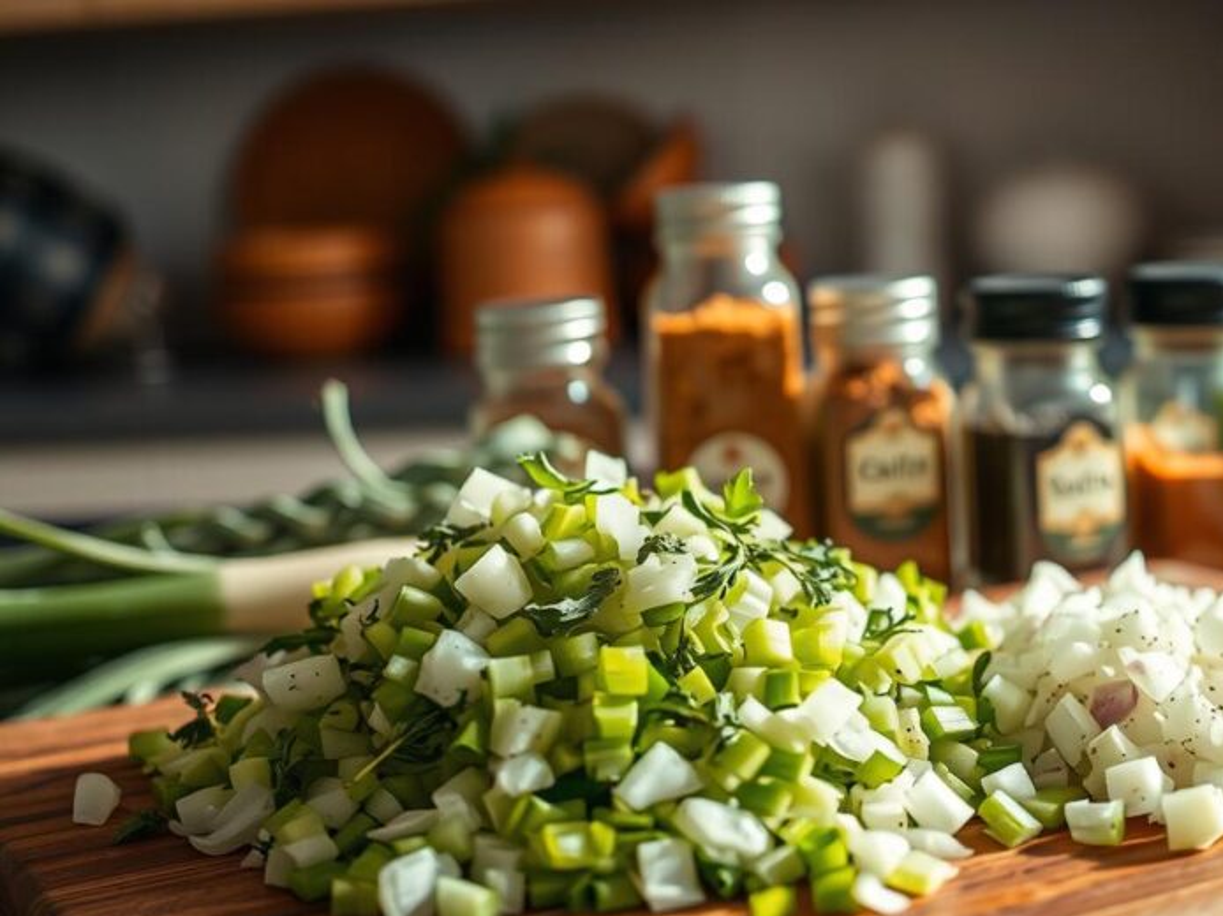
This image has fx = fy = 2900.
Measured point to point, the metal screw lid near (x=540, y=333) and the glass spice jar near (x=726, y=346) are 6.2 centimetres apart.
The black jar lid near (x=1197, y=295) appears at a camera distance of 94.1 centimetres.
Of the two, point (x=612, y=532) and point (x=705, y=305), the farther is point (x=705, y=305).
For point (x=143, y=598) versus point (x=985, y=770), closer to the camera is point (x=985, y=770).
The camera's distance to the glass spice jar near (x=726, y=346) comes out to 95.5 centimetres.
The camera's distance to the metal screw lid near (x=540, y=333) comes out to 95.6 centimetres.
